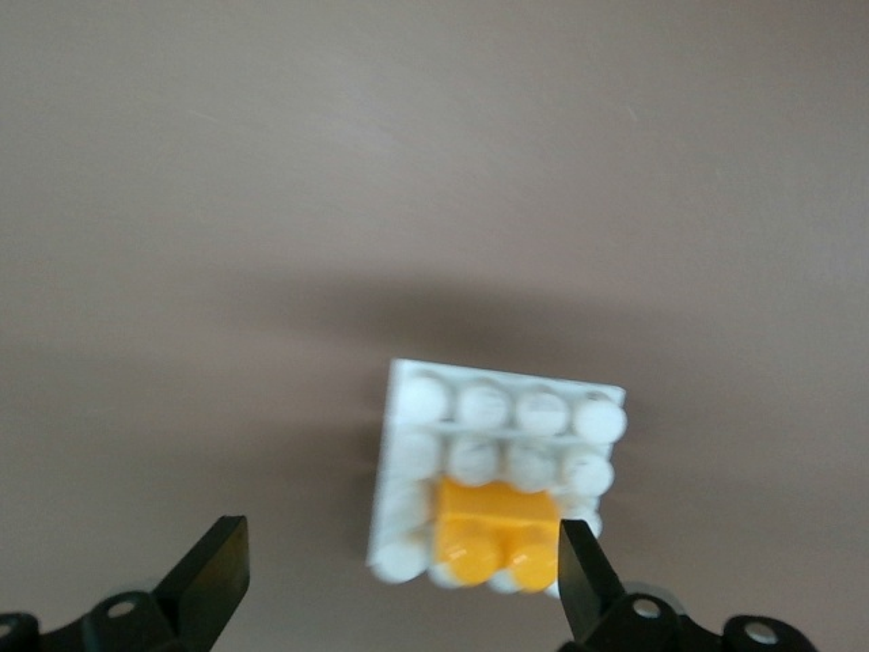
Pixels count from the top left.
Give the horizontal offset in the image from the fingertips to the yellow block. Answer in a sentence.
It comes to 1.5 inches right.
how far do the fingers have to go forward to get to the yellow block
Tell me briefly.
3.9 inches ahead.
